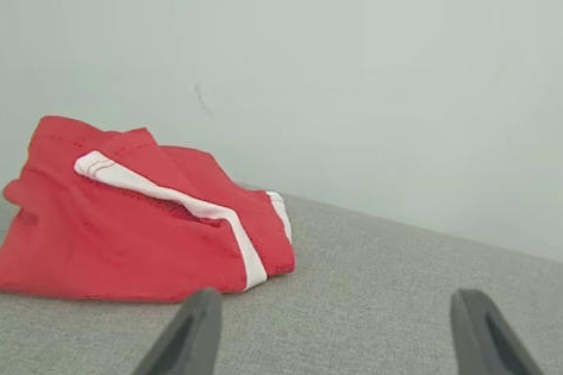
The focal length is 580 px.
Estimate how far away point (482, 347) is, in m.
0.086
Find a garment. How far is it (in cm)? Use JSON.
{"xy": [136, 230], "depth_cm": 34.0}
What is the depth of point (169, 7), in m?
0.612
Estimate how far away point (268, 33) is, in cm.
61.1
